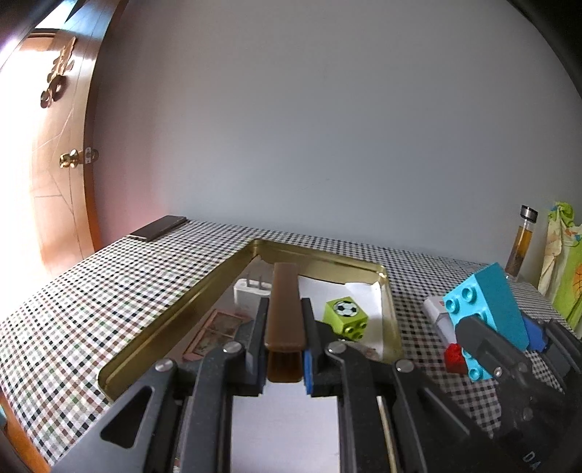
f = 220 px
A list sorted from nearest to farthest from the camera puts the phone near x=162, y=225 before the brown comb near x=283, y=332. Is that order wrong or correct? wrong
If objects in the photo were listed from top to bottom, which of the brown comb near x=283, y=332 or the phone near x=162, y=225 would come later? the brown comb
From the viewpoint of someone standing in front of the camera but facing toward the lens, on which side, left or right, does the phone near x=162, y=225 sit relative to the brown comb near x=283, y=332? right
Reading across the image the way English is read, which one comes earlier, the phone near x=162, y=225 or the brown comb near x=283, y=332? the phone
